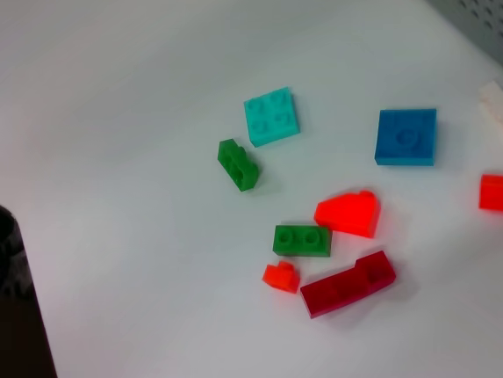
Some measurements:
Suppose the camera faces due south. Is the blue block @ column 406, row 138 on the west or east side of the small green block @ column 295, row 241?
West
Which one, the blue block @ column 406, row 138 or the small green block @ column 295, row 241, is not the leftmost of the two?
The blue block
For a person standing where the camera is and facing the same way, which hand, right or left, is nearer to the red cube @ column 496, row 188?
Right
